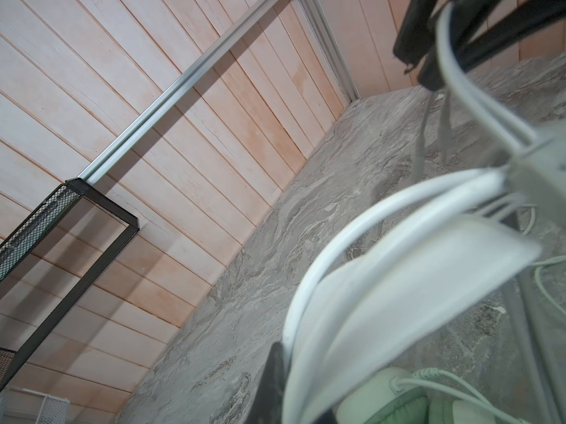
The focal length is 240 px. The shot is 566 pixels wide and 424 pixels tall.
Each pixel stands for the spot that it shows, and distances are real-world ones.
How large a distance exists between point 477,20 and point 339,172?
54.3cm

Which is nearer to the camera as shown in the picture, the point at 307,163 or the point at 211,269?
the point at 211,269

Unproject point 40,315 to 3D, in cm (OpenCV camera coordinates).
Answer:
(-52.3, 20.9, 52.1)

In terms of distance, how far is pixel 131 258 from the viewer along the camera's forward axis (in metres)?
0.599

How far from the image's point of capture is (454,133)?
471mm

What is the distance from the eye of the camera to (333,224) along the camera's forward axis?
0.525 meters

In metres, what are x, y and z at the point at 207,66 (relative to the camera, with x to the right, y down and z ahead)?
(-0.181, -0.326, 0.584)

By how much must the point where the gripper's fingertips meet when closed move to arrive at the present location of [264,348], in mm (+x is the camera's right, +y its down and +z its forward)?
(-36, 185, 345)

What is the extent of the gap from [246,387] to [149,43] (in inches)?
27.71

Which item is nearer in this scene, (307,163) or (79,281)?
(79,281)

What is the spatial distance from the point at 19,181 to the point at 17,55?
0.217 metres

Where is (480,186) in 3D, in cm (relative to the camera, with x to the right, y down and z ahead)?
(5.4, -0.6, 6.3)

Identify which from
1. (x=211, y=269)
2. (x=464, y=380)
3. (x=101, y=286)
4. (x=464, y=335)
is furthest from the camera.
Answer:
(x=211, y=269)

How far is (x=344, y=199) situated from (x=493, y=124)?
0.490m

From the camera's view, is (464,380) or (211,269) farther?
(211,269)

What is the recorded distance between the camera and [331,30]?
0.752 metres

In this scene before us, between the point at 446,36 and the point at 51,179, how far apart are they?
679 mm

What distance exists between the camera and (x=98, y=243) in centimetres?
56.0

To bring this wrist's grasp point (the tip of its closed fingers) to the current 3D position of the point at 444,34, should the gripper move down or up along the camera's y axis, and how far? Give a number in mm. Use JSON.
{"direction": "up", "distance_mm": 117}

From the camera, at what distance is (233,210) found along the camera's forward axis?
2.355 ft

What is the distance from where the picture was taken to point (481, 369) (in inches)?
9.78

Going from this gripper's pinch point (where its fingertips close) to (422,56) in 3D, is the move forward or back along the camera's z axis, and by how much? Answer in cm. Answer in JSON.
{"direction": "forward", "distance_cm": 3.2}

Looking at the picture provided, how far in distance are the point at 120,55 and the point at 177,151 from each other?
209 mm

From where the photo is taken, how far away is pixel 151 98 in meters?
0.577

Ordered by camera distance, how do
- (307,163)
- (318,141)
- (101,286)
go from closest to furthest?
(101,286), (307,163), (318,141)

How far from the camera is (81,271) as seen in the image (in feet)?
1.803

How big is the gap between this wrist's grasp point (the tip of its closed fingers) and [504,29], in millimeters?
153
